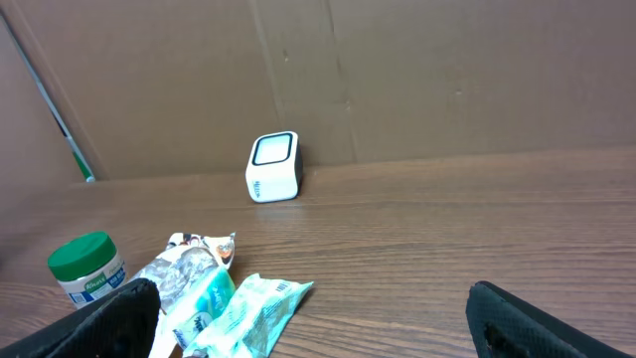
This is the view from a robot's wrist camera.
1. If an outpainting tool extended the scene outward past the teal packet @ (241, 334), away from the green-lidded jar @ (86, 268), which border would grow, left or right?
right
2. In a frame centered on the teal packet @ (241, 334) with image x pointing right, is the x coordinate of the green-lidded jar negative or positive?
negative
